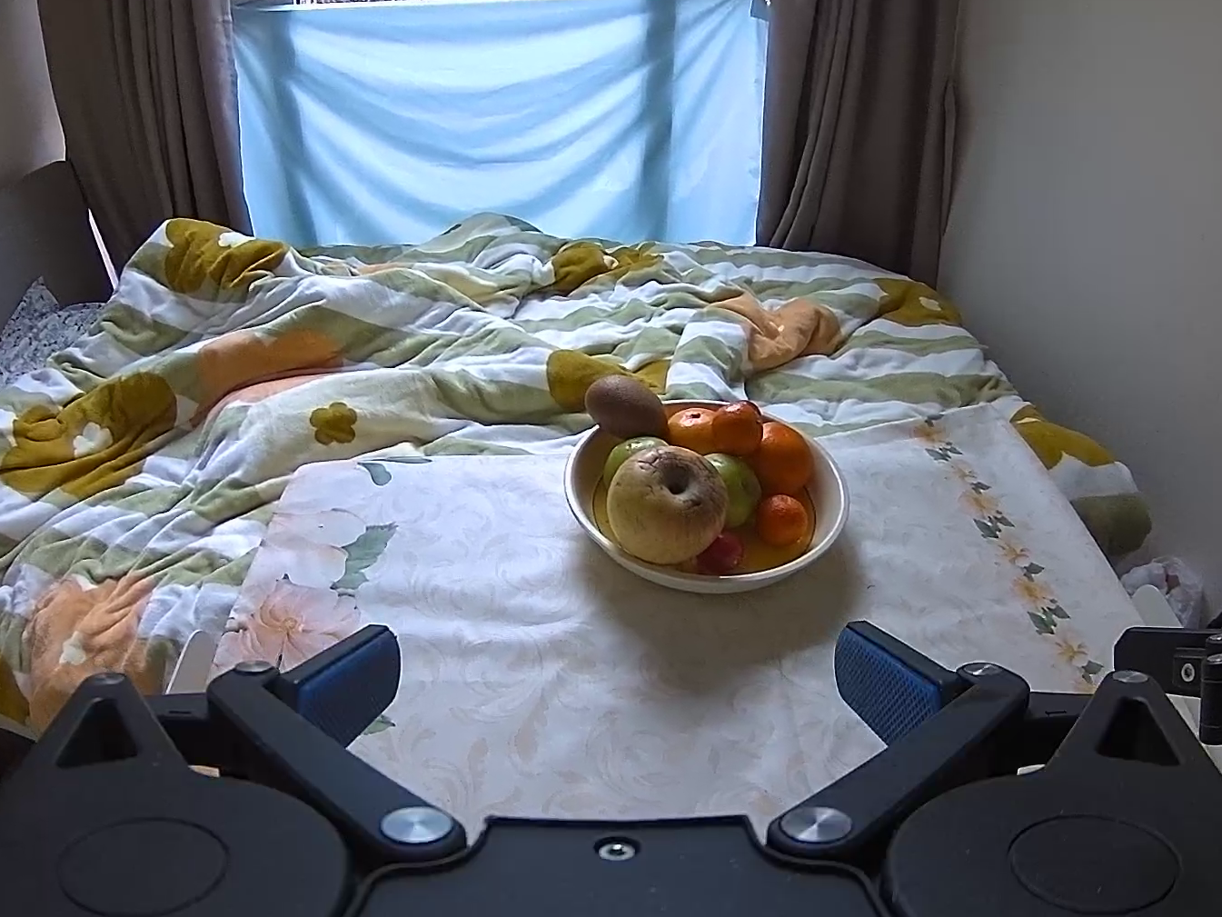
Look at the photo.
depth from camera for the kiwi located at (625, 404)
Depth: 48.0 centimetres.
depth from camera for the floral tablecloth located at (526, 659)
Depth: 38.8 centimetres.
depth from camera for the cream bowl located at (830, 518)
Depth: 45.3 centimetres.
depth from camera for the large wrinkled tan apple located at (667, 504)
Depth: 38.4 centimetres.
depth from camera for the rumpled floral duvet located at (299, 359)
Depth: 94.7 centimetres.
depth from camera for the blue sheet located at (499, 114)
Depth: 143.9 centimetres.
